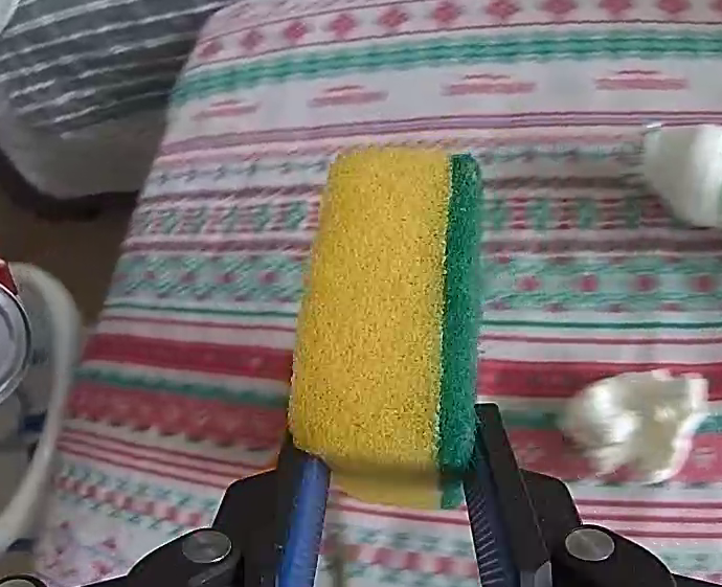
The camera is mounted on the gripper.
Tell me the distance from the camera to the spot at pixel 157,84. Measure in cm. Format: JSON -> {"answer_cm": 48.4}
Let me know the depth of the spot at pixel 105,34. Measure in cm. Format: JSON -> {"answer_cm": 44.3}
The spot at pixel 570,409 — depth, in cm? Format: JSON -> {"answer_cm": 19.8}
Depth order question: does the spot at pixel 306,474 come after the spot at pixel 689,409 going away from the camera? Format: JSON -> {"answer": false}
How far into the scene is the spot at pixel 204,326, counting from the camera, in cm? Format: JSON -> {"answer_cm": 27.5}
